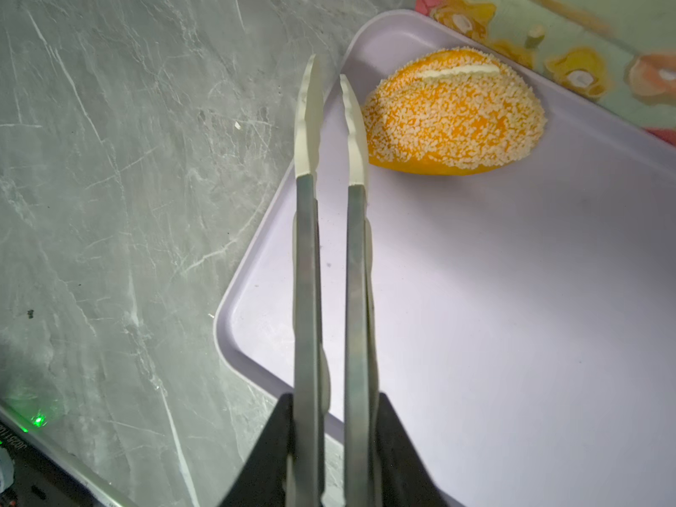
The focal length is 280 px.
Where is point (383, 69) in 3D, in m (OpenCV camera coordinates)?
(0.032, -0.123, 0.200)

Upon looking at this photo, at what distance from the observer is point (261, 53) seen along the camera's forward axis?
0.211m

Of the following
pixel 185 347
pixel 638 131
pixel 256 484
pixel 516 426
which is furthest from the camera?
pixel 185 347

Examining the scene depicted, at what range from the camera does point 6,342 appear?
252 mm

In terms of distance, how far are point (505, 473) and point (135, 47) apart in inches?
16.36

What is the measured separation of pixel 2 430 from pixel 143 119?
11.30 inches

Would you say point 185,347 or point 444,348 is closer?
point 444,348

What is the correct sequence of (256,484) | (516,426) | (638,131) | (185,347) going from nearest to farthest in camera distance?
(256,484) → (638,131) → (516,426) → (185,347)

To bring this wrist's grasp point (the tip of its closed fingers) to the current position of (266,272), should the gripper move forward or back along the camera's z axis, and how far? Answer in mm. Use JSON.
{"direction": "forward", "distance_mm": 124}

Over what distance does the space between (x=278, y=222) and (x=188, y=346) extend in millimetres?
124

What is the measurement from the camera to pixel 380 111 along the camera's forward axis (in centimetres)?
16.7

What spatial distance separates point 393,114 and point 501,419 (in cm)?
20.9

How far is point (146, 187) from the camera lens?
0.228 metres

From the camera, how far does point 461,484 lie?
0.215m

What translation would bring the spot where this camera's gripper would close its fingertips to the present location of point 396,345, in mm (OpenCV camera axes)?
(46, 16, 117)

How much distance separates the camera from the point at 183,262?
0.229m

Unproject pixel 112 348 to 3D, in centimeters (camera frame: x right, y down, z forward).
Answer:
(-19.3, 7.6, 24.1)

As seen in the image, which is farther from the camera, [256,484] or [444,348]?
[444,348]

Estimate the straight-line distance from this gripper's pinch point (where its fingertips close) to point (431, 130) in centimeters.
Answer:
13.4

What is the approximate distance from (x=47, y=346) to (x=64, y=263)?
72mm

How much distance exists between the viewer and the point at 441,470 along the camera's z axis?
21.6cm

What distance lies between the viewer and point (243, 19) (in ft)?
0.692

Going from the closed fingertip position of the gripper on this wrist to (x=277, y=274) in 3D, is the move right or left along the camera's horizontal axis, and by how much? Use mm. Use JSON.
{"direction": "left", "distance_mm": 43}

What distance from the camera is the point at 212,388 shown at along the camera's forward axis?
9.21 inches

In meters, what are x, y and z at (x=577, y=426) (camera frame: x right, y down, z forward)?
(0.165, 0.112, 0.204)

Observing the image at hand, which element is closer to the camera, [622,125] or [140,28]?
[622,125]

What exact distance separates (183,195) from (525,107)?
0.238m
